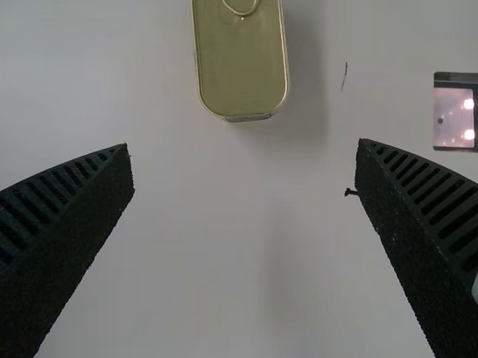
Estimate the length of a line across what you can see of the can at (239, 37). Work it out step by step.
Physical size ≈ 5.7 cm
Opposite edges: (194, 41), (283, 34)
Size in pixels = sqrt((283 - 194)^2 + (41 - 34)^2) = 89 px
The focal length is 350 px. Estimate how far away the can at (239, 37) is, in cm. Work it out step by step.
Depth = focal length * physical size / size in pixels = 350 * 5.7 / 89 = 22.4 cm
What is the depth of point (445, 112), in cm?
27.2
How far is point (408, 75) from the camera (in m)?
0.271
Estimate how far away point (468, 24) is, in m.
0.274
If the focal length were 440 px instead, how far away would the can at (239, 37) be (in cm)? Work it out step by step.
Depth = focal length * physical size / size in pixels = 440 * 5.7 / 89 = 28.2 cm
